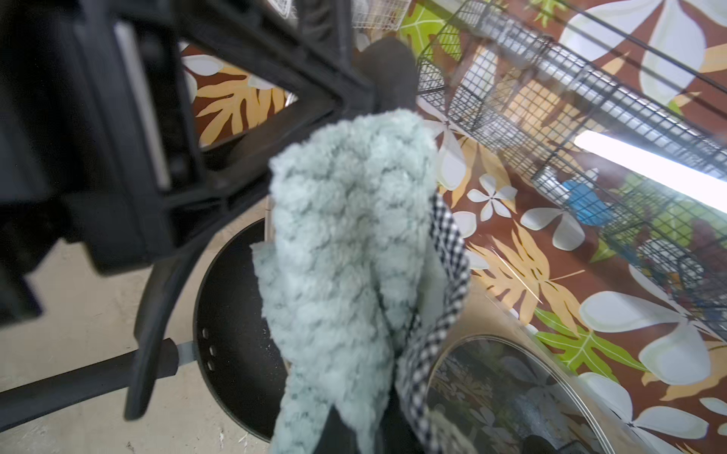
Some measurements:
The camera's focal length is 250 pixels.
Q: The spot at pixel (x=337, y=416) — depth? Answer in centimeters. Roughly is fine. Digits only.
A: 7
Q: The spot at pixel (x=333, y=380) — depth? Answer in centimeters. Roughly is fine. Digits only.
A: 7
Q: The spot at pixel (x=654, y=135) — depth? Answer in centimeters. Roughly is fine. Digits only.
A: 34
Q: The spot at pixel (x=615, y=199) — depth? Answer in centimeters. Roughly is fine. Digits only.
A: 41
